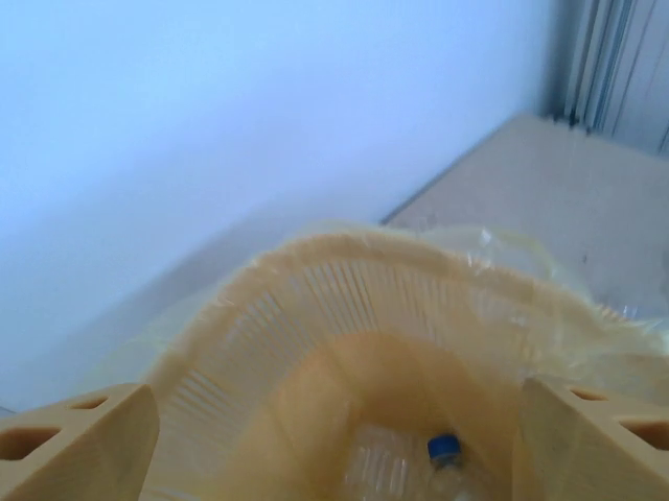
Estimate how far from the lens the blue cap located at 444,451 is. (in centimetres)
37.1 cm
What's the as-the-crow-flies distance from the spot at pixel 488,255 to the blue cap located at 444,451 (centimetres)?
25.5 cm
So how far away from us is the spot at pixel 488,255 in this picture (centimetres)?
19.7 cm
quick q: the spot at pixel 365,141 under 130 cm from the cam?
Yes
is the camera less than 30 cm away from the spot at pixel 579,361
Yes
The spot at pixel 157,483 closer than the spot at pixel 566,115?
Yes
